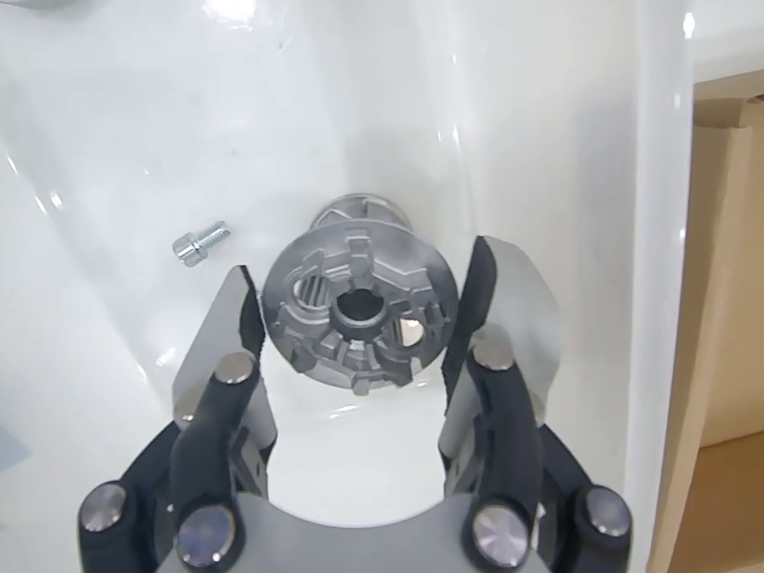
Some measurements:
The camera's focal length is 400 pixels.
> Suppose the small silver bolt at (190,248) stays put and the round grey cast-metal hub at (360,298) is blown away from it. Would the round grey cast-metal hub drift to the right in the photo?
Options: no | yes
yes
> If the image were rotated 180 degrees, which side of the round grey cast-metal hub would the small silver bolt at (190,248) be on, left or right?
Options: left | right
right
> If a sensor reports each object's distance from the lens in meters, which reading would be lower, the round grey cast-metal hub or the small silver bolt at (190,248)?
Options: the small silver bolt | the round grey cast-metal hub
the round grey cast-metal hub
